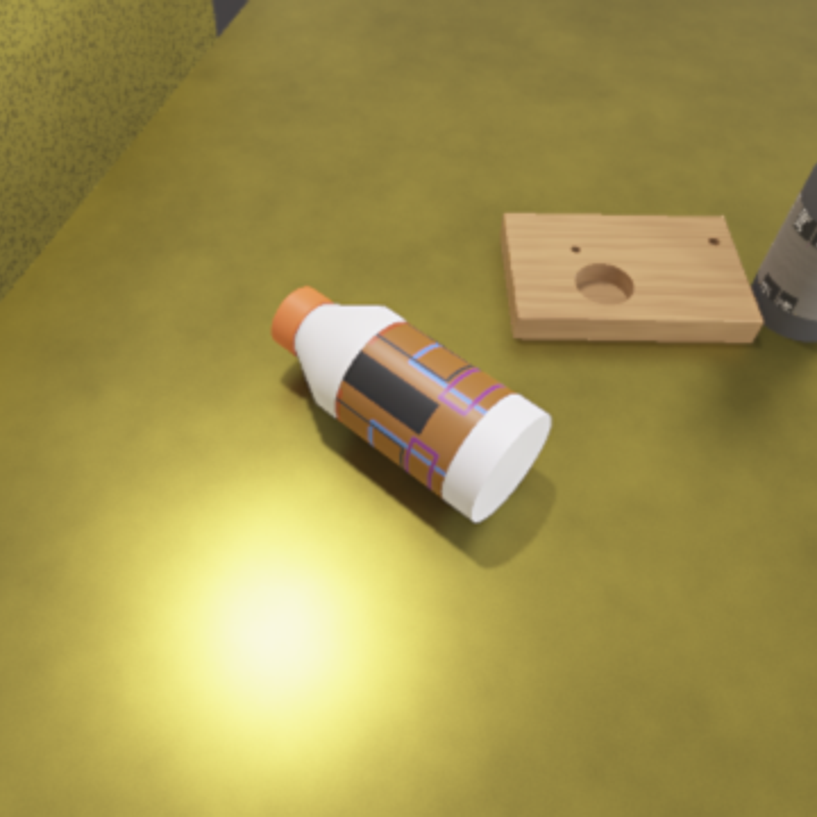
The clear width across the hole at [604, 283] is 0.030 metres.
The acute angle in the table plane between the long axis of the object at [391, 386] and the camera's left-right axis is 40 degrees.
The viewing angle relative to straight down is 37 degrees.
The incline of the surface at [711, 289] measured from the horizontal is 0 degrees.
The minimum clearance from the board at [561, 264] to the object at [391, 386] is 0.054 metres.
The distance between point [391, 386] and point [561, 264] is 0.143 metres.
